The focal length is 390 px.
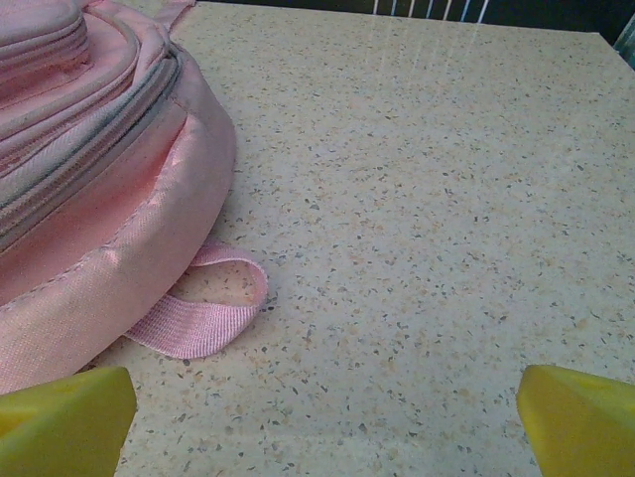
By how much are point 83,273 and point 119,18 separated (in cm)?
18.1

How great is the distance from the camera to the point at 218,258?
17.9 cm

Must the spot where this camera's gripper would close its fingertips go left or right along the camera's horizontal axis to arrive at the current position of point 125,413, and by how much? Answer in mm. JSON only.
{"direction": "left", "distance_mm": 47}

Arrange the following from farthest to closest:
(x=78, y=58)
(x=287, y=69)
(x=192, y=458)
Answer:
(x=287, y=69) > (x=78, y=58) > (x=192, y=458)

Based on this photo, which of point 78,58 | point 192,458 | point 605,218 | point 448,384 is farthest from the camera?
point 605,218

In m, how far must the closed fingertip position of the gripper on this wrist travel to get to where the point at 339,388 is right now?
0.074

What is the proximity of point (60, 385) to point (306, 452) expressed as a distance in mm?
95

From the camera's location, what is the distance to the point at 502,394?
16.5 cm

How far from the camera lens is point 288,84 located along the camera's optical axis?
305 mm

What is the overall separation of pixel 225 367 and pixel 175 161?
0.089 m

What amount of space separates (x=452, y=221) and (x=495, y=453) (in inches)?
4.79

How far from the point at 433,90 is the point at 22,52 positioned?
0.270 m

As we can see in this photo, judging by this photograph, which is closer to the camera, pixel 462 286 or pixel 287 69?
pixel 462 286

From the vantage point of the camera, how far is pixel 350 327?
18.0cm

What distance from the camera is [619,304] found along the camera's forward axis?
0.647 ft

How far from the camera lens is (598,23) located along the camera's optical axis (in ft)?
1.344

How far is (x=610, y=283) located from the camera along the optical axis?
0.673 ft

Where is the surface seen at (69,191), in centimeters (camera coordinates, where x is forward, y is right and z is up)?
(13.6, -8.8, 1.8)

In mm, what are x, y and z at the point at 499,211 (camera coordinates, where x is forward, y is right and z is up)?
(234, 109, 19)

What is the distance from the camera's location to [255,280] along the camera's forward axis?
0.617 ft

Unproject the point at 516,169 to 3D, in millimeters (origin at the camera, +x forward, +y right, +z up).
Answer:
(259, 133, 49)

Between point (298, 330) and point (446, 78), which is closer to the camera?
point (298, 330)

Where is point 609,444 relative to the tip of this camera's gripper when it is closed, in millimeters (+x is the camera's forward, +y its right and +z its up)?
(-28, 48, 0)

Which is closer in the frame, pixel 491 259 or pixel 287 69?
pixel 491 259

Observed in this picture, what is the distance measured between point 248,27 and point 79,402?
1.215 ft

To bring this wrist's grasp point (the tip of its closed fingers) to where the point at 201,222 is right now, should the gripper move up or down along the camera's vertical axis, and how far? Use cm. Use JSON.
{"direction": "up", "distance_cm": 4.4}

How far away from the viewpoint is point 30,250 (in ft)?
0.425
